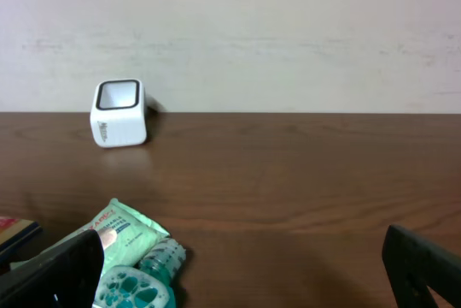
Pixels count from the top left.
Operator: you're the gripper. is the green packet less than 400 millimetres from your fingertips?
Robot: Yes
